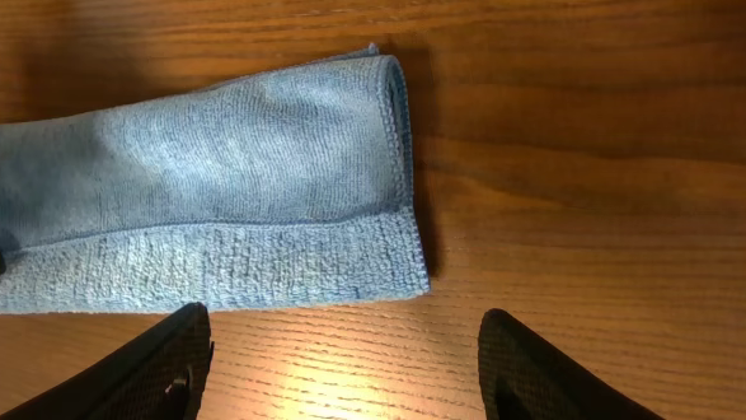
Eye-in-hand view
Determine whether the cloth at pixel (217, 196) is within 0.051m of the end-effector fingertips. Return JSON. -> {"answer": false}
